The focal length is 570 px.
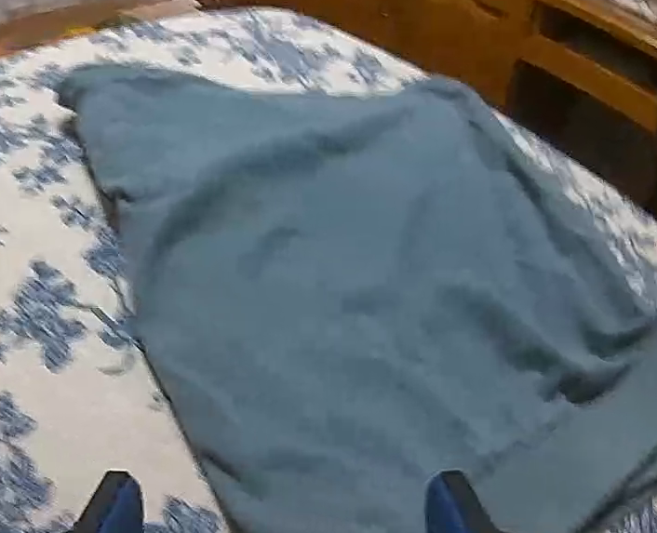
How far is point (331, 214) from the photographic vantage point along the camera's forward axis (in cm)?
23.4

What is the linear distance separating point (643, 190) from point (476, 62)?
2.201ft

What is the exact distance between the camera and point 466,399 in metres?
0.178

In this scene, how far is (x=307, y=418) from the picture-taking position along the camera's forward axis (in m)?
0.162

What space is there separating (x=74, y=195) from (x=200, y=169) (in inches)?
2.49

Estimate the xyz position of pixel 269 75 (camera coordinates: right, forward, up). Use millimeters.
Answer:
(-37, 366, 127)

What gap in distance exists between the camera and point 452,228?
24.2cm

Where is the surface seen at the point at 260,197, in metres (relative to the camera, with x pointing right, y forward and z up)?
(-0.027, 0.232, 0.028)

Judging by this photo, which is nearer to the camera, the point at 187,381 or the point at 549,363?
the point at 187,381

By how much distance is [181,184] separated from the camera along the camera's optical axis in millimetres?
219

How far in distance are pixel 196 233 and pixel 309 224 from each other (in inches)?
1.75

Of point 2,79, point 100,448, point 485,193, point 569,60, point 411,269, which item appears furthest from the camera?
point 569,60

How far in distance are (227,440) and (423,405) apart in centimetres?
6.1

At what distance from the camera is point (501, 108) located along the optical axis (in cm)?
133.4

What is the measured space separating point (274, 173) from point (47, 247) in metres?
0.099

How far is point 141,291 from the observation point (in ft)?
0.627

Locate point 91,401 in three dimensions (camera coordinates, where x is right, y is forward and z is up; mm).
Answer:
(-73, 163, -40)

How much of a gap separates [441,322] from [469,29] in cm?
130.2

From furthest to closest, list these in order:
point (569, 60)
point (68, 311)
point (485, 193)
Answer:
point (569, 60) → point (485, 193) → point (68, 311)

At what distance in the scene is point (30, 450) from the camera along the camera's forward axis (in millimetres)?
146

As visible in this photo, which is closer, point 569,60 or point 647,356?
point 647,356

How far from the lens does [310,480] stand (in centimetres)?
14.8
